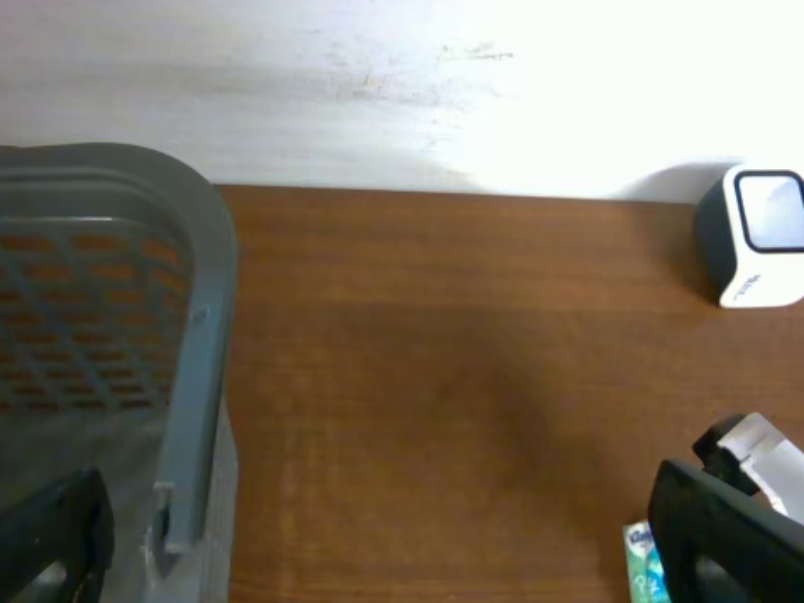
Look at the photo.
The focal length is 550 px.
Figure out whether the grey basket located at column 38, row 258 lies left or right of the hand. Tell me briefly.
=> Left, judging by the image.
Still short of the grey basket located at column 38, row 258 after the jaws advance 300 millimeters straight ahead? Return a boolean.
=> false
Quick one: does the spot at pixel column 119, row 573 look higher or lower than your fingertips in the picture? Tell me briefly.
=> The spot at pixel column 119, row 573 is lower in the picture.
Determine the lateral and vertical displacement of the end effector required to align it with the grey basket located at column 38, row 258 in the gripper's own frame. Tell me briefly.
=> You'd move 177 millimeters left and 32 millimeters down.
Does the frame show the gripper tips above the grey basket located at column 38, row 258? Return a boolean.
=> False.
